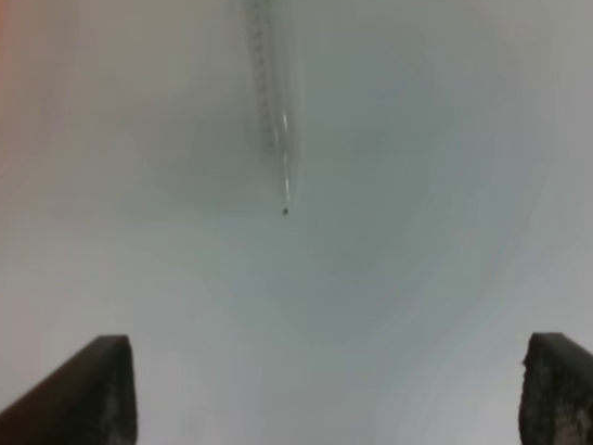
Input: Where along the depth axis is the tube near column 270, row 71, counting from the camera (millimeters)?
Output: 318 millimeters.
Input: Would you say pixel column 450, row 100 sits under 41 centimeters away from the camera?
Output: Yep.
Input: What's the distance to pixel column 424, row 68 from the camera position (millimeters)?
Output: 316 millimeters.
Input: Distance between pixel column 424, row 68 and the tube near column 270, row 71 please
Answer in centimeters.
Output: 7.5 centimeters.
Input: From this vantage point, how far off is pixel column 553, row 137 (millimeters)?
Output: 315 millimeters.
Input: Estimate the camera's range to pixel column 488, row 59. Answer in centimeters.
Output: 31.6 centimeters.
